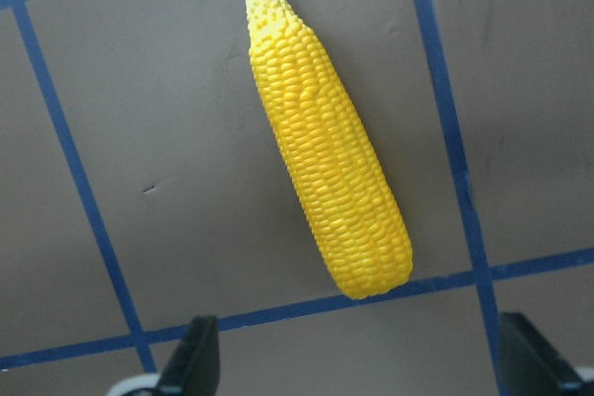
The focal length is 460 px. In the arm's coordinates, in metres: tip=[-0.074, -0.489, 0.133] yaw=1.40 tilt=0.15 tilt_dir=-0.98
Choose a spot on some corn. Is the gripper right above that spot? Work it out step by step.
Corn: at (347, 200)
Spot straight below the gripper: (359, 240)
Gap right in the picture ≈ -0.006 m
Gap up in the picture ≈ 0.020 m
Picture right, in the arm's axes = (cos(yaw), sin(yaw)) = (cos(1.40), sin(1.40)) = (0.170, 0.985)
Picture up, in the arm's axes = (-sin(yaw), cos(yaw)) = (-0.985, 0.170)
Move = gap right × picture right + gap up × picture up = -0.006 × (0.170, 0.985) + 0.020 × (-0.985, 0.170) = (-0.021, -0.003) m
Goal = tip + move = (-0.074, -0.489) + (-0.021, -0.003) = (-0.095, -0.492) m
Length of the move = √((-0.021)² + (-0.003)²) = 0.021 m
Lined up (within 0.02 m)? 0.021 ≥ 0.02, so no
